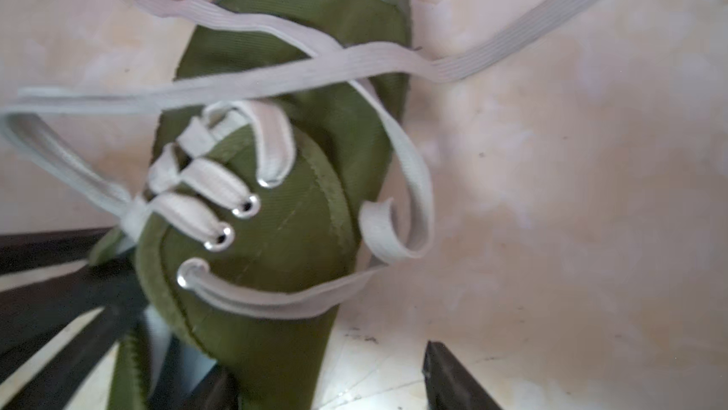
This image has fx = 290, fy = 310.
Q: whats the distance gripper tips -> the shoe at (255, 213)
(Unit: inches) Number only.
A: 2.2
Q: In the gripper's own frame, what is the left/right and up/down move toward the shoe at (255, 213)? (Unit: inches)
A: left: 1.0; up: 1.8
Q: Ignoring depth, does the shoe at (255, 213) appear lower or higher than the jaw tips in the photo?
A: higher
